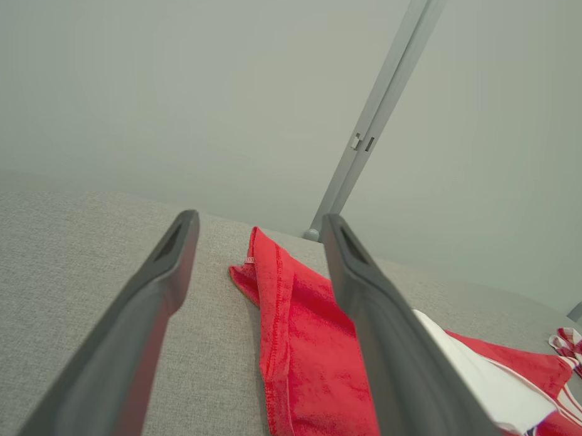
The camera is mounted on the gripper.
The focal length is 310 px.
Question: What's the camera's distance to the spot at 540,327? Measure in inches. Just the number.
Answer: 19.9

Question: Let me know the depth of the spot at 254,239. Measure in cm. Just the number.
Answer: 30.2

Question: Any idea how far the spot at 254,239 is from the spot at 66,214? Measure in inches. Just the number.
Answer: 8.3

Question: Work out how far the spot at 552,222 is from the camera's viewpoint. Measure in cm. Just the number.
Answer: 89.3

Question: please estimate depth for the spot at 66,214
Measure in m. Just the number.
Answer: 0.304

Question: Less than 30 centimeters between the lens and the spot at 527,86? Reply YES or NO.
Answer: NO

